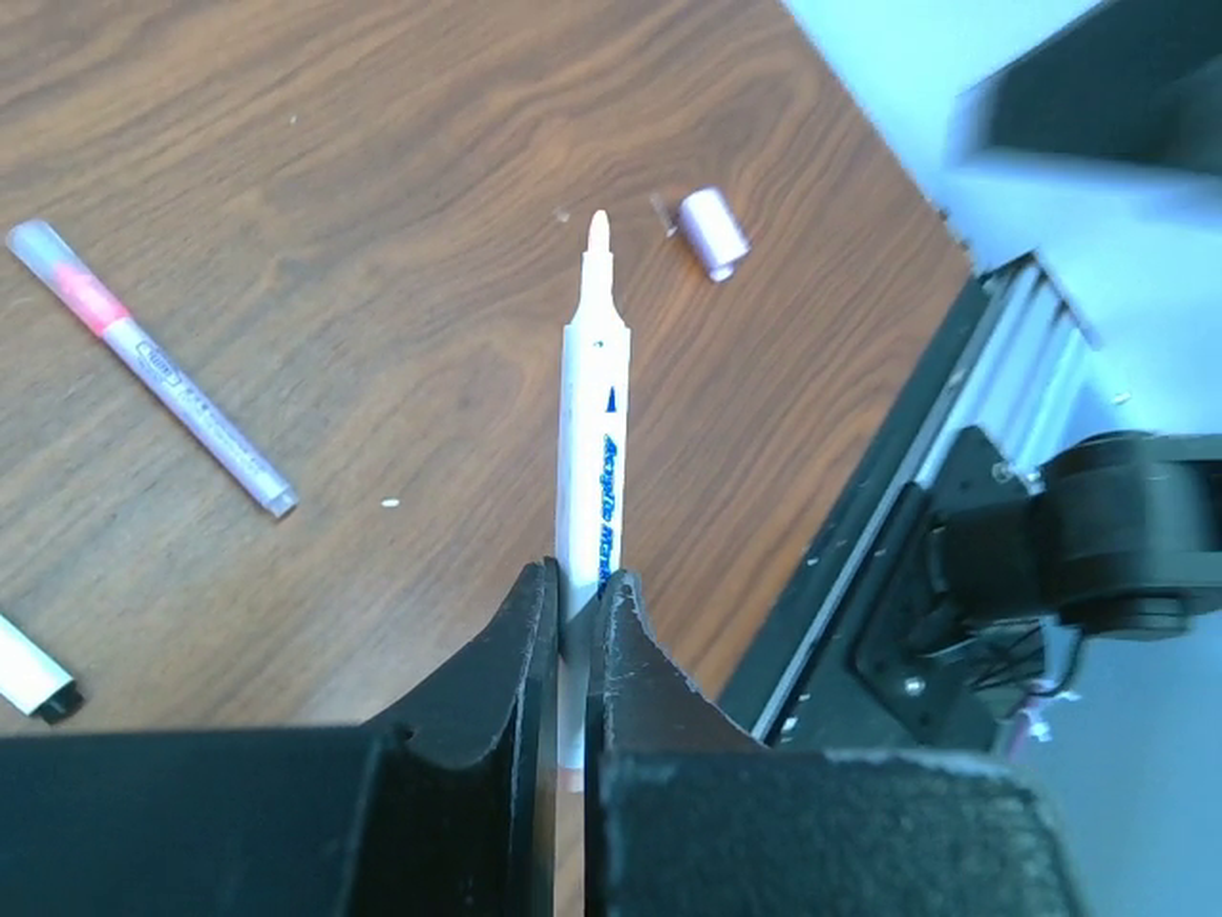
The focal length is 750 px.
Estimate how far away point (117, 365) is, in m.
0.244
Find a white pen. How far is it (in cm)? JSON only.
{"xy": [596, 335], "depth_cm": 13.5}
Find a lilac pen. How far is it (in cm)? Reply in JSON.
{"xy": [35, 243], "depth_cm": 23.3}
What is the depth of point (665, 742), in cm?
7.2
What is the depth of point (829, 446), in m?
0.413
